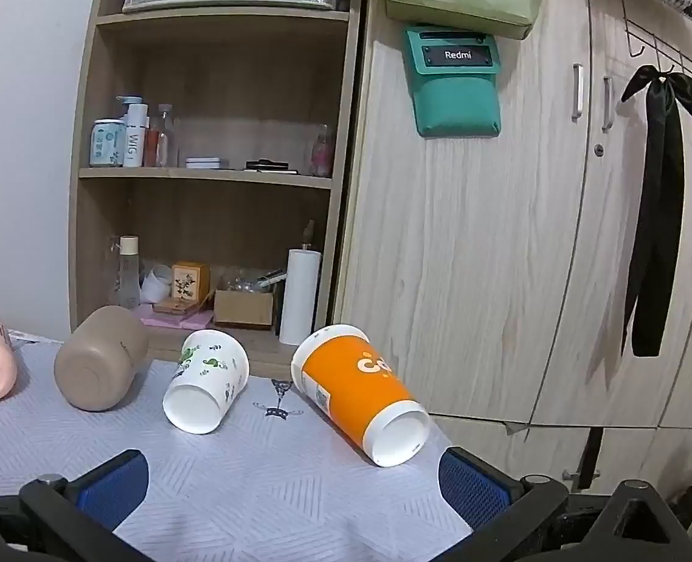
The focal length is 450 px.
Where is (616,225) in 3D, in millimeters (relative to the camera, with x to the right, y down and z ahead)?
(482, -115, 701)

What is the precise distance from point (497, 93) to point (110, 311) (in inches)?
24.83

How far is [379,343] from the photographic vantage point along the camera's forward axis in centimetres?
72.5

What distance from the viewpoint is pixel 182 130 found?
3.176 feet

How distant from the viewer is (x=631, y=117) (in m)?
0.66

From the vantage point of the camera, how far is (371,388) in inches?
14.63

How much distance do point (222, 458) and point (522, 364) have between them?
0.58 meters

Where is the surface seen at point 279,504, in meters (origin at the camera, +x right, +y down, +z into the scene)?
(-0.045, 0.156, 0.288)

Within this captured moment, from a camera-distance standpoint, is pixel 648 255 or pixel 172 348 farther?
pixel 172 348

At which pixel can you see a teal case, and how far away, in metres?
(456, 81), 0.616 metres

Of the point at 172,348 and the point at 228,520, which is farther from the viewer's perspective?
the point at 172,348

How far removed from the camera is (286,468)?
333 millimetres

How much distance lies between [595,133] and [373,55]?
0.39 metres

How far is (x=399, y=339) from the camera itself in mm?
725

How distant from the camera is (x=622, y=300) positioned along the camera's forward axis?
2.391 ft

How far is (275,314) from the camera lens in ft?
2.97

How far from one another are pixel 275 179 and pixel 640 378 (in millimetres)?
798

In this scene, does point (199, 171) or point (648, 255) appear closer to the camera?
point (648, 255)

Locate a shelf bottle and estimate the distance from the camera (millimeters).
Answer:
(132,138), 748 millimeters
